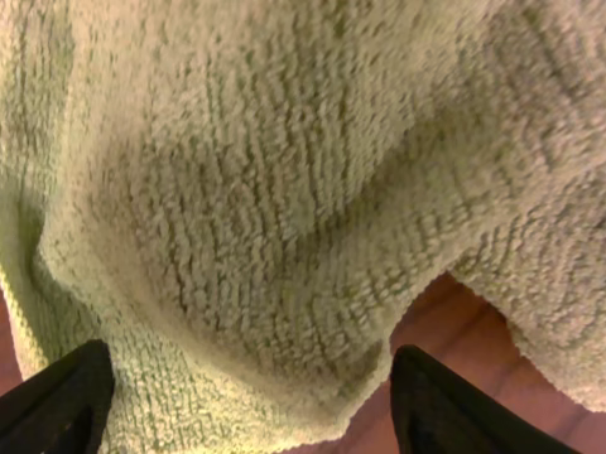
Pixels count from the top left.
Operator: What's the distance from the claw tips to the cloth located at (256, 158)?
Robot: Distance is 51 mm.
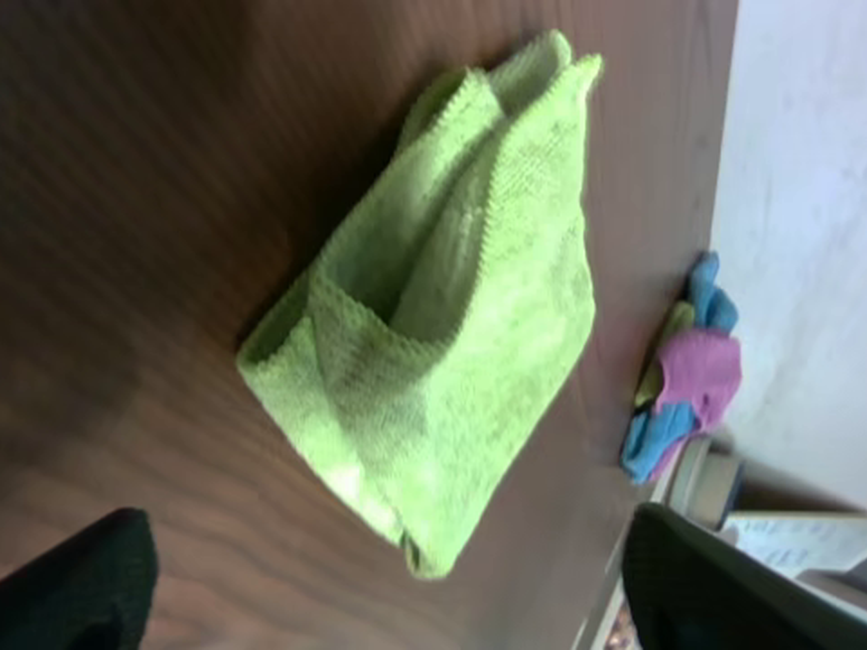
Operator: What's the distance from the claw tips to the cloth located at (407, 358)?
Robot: Distance is 38 mm.
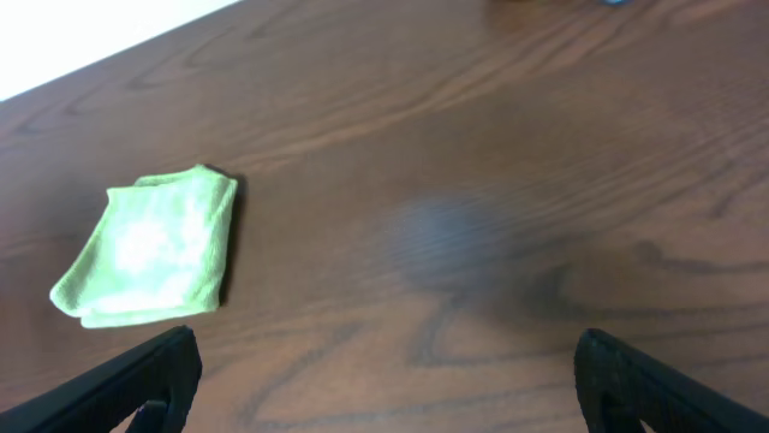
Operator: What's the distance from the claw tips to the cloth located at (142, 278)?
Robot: Distance is 325 mm.
